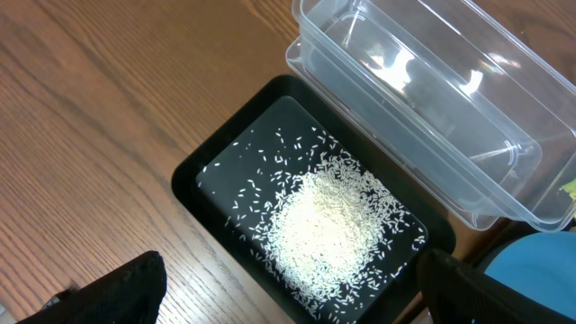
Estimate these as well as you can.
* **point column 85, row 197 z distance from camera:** 33.4 cm.
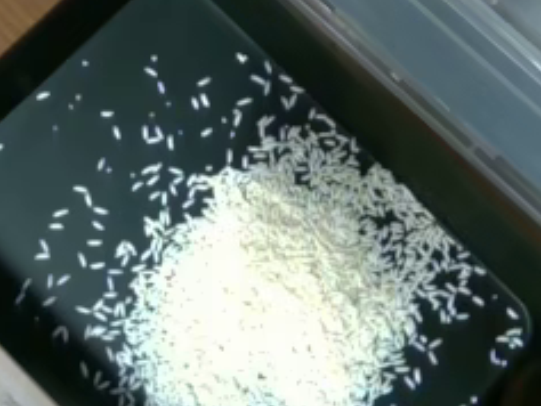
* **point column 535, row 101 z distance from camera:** 28.9 cm.
